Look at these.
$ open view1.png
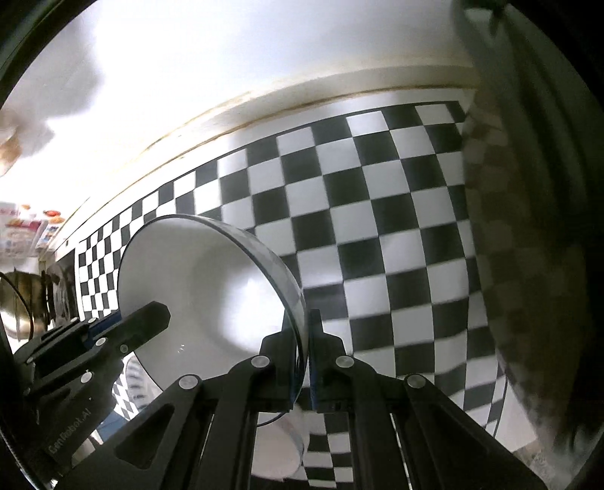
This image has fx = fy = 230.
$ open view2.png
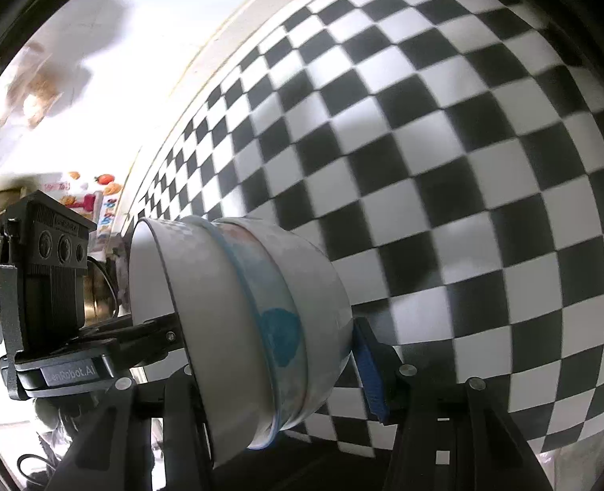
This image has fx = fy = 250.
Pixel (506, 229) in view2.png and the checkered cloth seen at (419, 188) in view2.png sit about 6.9 cm from each other.
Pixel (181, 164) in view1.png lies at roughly 36.8 cm from the camera.
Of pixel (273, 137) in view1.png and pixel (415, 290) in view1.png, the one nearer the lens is pixel (415, 290) in view1.png.
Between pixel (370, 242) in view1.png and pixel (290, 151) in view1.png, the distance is 16.9 cm.
